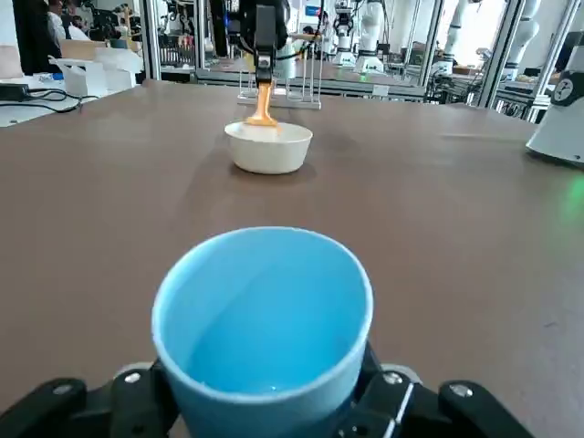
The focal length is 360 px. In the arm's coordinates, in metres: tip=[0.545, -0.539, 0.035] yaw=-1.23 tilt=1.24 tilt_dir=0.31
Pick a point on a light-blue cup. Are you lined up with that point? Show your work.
Light-blue cup: pixel (262, 312)
Going straight down, the gripper lands at: (274, 338)
Gap right in the image ≈ -0.006 m
Gap up in the image ≈ 0.003 m
Image right, in the arm's axes = (cos(yaw), sin(yaw)) = (cos(-1.23), sin(-1.23)) = (0.334, -0.942)
Image up, in the arm's axes = (-sin(yaw), cos(yaw)) = (0.942, 0.334)
Move = gap right * image right + gap up * image up = -0.006 * (0.334, -0.942) + 0.003 * (0.942, 0.334) = (0.001, 0.007) m
Goal = tip + move = (0.545, -0.539) + (0.001, 0.007) = (0.546, -0.532) m
Length of the move = sqrt(0.001^2 + 0.007^2) = 0.007 m
Lined up (within 0.02 m)? 0.007 < 0.02, so yes
